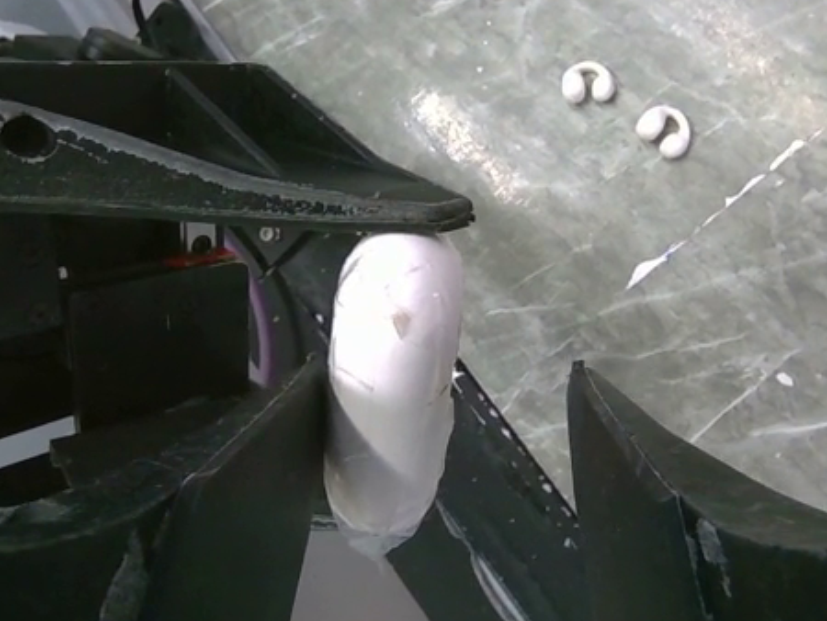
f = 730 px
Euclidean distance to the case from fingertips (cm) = 2
